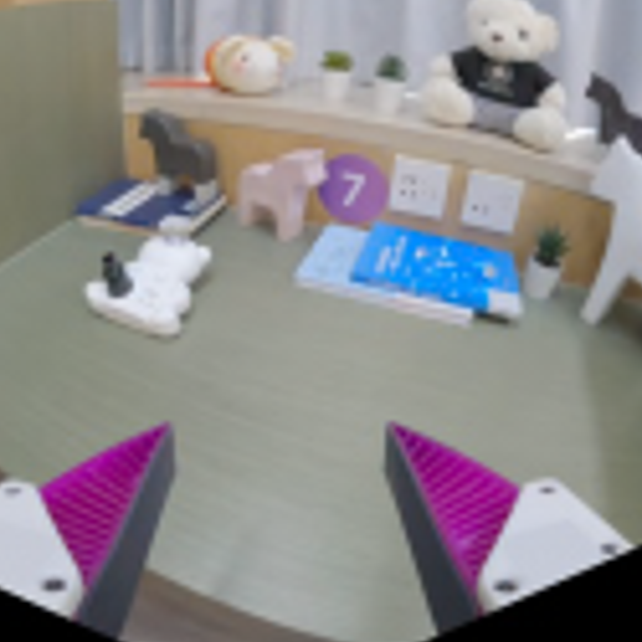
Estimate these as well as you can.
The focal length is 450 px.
From this vantage point, how far off is the surface at <516, 177>?
=> 24.0 inches
Which sits in front relative to the camera, the surface at <377, 321> or the surface at <541, 392>?
=> The surface at <541, 392>
Between the surface at <64, 223> and the surface at <613, 413>, what's closest to the camera?
=> The surface at <613, 413>
